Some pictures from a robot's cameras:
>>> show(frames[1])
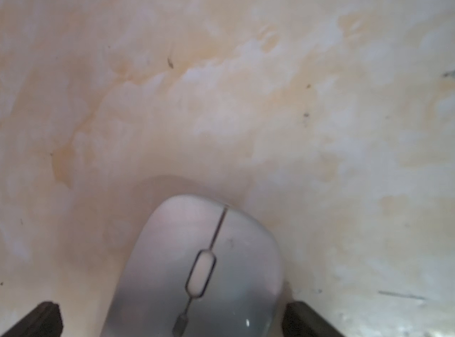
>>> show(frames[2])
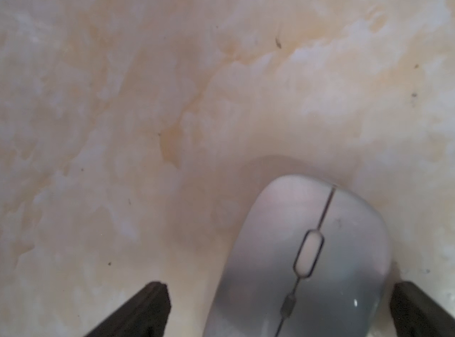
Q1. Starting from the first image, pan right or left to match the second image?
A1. left

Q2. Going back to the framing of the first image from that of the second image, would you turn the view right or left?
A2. right

